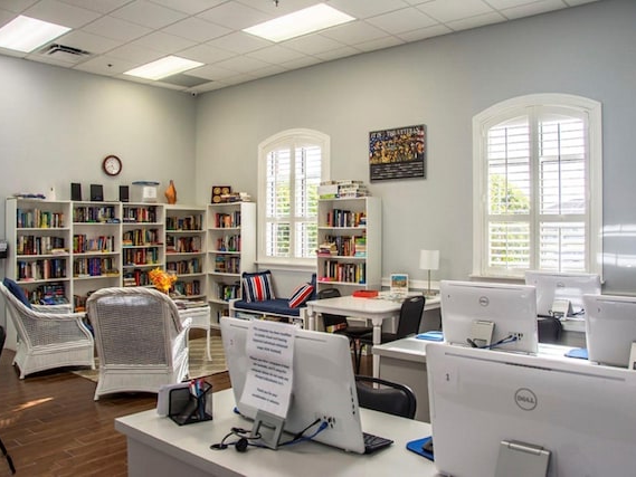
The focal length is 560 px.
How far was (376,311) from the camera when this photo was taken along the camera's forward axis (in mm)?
5018

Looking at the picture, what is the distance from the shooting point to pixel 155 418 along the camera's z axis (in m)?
2.25

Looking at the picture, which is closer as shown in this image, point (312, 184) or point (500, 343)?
point (500, 343)

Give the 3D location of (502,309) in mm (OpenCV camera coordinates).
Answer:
(975, 378, 2947)

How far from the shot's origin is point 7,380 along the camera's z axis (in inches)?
221

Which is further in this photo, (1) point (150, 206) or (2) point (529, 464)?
(1) point (150, 206)

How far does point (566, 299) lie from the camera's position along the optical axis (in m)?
4.09

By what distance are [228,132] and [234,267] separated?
2.09m

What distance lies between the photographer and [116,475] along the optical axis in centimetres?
348

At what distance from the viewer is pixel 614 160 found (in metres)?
5.17

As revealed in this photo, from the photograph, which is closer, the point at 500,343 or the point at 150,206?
the point at 500,343

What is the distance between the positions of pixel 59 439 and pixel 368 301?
297 cm

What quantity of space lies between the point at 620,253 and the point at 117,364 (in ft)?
15.3

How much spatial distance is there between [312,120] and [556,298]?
436 cm

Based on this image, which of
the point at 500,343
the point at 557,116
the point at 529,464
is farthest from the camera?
the point at 557,116

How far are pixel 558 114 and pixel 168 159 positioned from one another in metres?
5.75

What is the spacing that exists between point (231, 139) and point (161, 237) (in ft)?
5.98

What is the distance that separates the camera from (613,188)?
518 centimetres

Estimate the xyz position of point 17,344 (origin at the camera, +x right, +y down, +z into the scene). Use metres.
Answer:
(-3.54, 1.25, 6.68)

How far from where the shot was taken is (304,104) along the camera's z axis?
764 centimetres

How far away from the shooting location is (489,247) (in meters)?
5.91

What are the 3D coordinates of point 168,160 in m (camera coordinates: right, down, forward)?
(-2.33, -1.22, 8.80)

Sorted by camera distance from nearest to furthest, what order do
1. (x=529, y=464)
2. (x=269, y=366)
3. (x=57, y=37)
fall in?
(x=529, y=464)
(x=269, y=366)
(x=57, y=37)
